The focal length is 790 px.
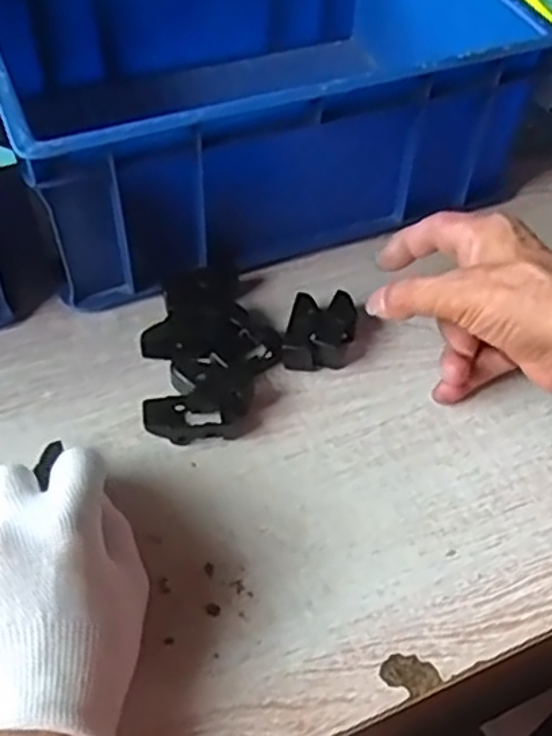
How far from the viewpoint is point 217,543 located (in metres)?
0.407

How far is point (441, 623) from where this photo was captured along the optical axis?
385 mm

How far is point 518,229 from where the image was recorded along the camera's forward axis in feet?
1.377

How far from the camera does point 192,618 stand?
0.384 metres

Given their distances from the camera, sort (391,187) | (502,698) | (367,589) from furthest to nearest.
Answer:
(502,698) > (391,187) > (367,589)

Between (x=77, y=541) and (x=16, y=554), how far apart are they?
2.5cm

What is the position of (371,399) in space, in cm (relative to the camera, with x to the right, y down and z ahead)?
(5.7, 1.9, 47.0)

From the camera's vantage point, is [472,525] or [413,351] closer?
[472,525]

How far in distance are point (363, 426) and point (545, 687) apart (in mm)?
799

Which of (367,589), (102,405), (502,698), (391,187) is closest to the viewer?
(367,589)

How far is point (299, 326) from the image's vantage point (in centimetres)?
48.0

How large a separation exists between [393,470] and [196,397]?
0.119 m

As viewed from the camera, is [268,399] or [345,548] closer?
[345,548]

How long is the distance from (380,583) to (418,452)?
0.083 m

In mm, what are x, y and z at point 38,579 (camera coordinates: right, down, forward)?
(-97, 87, 322)

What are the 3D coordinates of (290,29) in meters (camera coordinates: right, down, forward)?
(0.012, -0.291, 0.681)

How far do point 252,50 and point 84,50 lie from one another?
0.145 meters

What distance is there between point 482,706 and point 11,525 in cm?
92.5

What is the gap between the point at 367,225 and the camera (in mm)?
553

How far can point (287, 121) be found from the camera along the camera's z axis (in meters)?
0.455

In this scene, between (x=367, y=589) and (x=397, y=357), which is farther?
(x=397, y=357)

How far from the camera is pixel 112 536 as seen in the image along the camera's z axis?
1.212 feet

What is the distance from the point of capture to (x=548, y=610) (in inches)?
15.27
